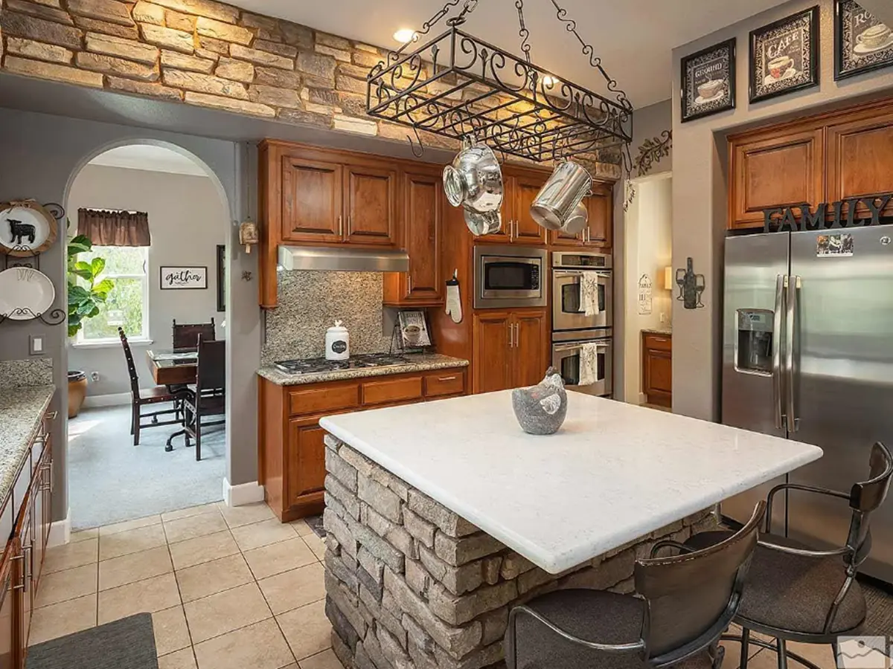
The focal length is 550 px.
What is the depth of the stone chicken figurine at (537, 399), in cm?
192.8
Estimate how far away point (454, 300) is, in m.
4.105
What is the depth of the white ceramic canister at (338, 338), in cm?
386.9
